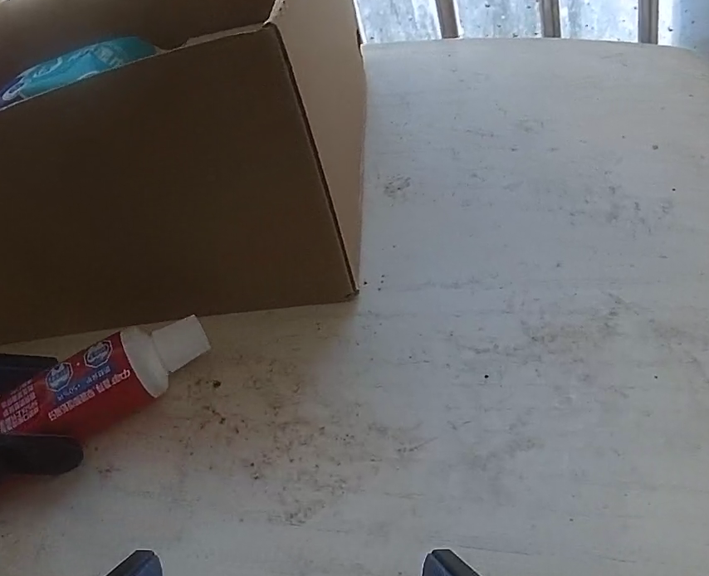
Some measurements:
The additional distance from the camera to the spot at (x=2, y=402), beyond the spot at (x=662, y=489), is 0.038 meters.
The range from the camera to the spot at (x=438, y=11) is 0.764 meters.
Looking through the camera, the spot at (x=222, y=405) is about 0.239 meters away.
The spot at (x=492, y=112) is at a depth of 0.348 meters.
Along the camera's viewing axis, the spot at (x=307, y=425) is 0.226 meters out.
